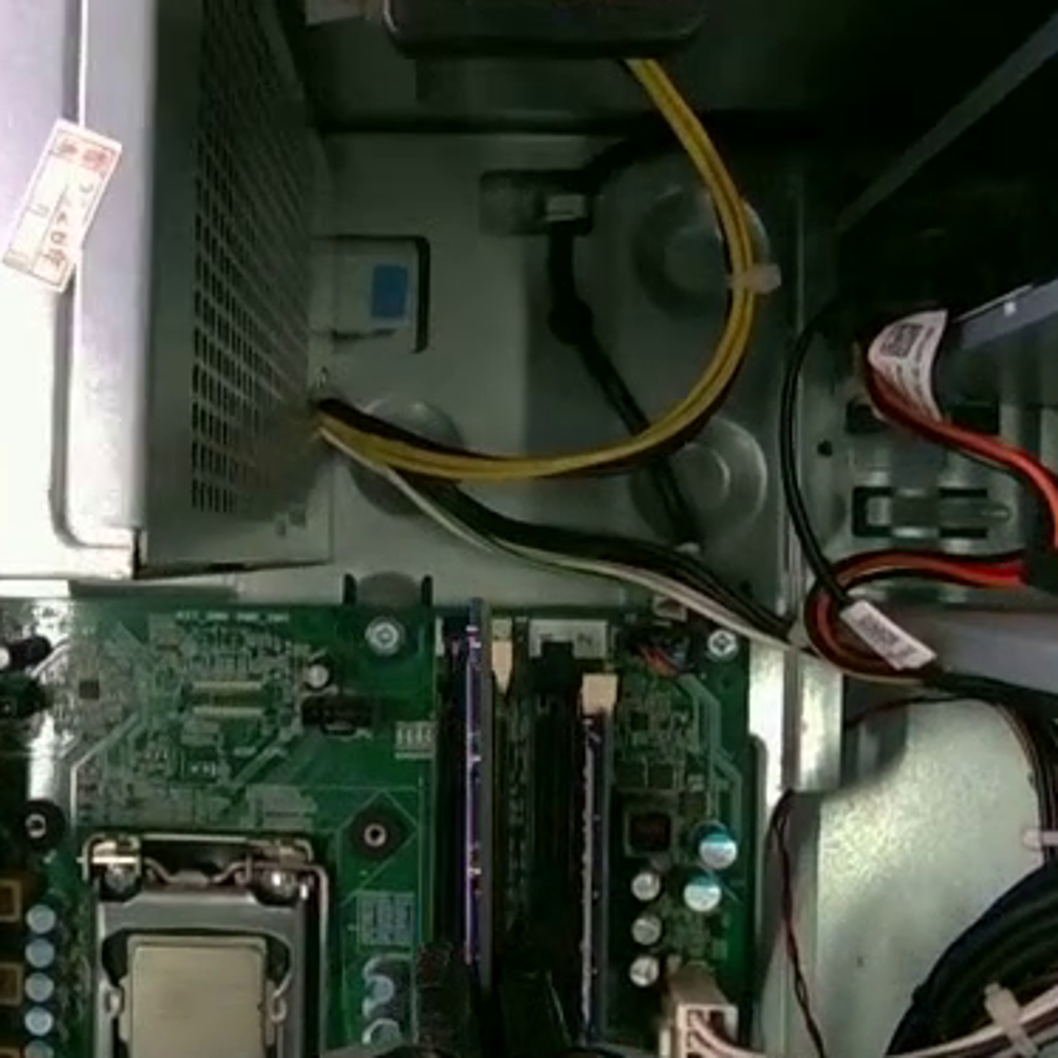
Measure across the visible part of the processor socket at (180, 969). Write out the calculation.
Real span: about 4.8 cm
Endpoints: (101, 972), (324, 964)
Apparent span = sqrt((324 - 101)^2 + (972 - 964)^2) = 223 px
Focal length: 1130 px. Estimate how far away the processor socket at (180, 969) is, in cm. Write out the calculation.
Distance from the camera = focal length * real span / apparent span = 1130 * 4.8 / 223 = 24.3 cm
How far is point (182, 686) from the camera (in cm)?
24.6
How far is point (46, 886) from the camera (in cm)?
24.5
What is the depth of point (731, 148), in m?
0.247
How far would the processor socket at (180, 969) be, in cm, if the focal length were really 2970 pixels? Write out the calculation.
Distance from the camera = focal length * real span / apparent span = 2970 * 4.8 / 223 = 63.9 cm
